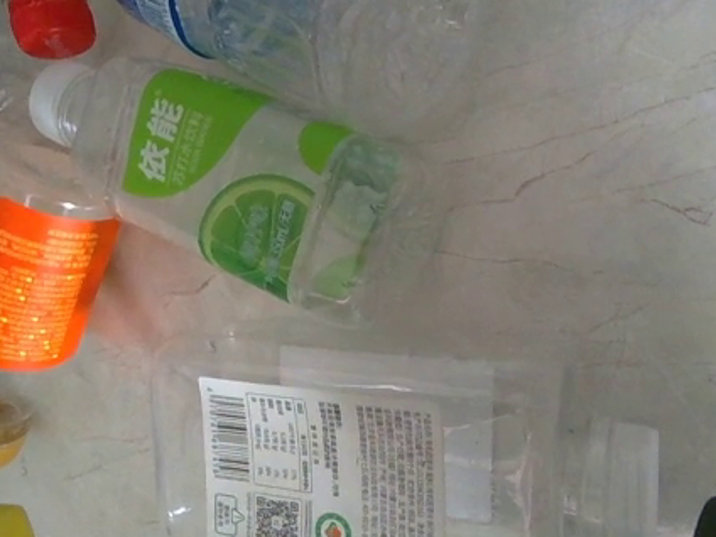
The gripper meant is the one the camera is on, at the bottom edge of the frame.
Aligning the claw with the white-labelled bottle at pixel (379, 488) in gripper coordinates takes 0.6 cm to the right and 7.1 cm down.
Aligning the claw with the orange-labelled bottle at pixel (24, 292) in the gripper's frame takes 12.9 cm to the left and 4.2 cm down.
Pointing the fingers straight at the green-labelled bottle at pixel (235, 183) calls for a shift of 3.8 cm to the left and 1.1 cm up.
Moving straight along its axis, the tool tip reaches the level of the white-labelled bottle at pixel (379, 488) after 8.5 cm.
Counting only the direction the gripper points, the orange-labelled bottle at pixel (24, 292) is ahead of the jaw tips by 15.8 cm.
